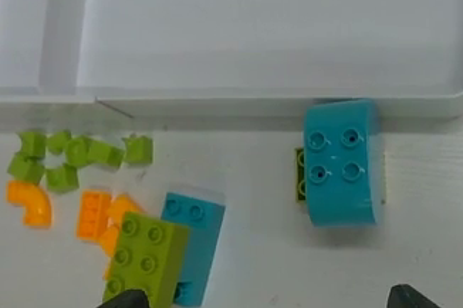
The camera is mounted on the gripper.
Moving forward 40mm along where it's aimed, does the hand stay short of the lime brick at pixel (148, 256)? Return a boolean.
true
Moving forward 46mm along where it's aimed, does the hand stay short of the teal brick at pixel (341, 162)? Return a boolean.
true
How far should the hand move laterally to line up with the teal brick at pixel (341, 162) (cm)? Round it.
Estimate: 3cm to the right.
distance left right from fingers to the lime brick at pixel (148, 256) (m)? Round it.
Around 0.07m to the left.
